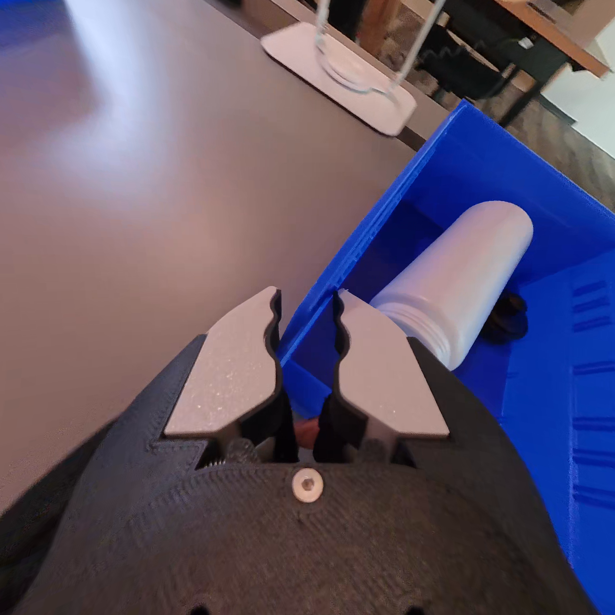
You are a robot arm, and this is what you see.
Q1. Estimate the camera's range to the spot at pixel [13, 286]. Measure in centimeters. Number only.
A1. 15.6

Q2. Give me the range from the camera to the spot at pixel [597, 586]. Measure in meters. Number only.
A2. 0.141

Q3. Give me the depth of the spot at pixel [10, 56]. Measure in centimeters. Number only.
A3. 22.0

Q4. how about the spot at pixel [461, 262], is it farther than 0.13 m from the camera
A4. yes

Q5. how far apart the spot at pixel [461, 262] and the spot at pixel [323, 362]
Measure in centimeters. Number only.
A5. 12.7

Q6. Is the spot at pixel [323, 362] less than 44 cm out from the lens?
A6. yes

